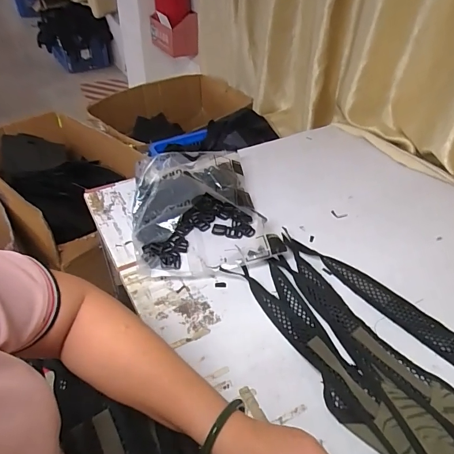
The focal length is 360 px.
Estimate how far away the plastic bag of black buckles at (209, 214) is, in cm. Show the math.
Edges: (133, 243), (283, 243)
True span ≈ 30.6 cm
Apparent span = 283 - 133 = 150 px
Depth = focal length * true span / apparent span = 360 * 30.6 / 150 = 73.4 cm
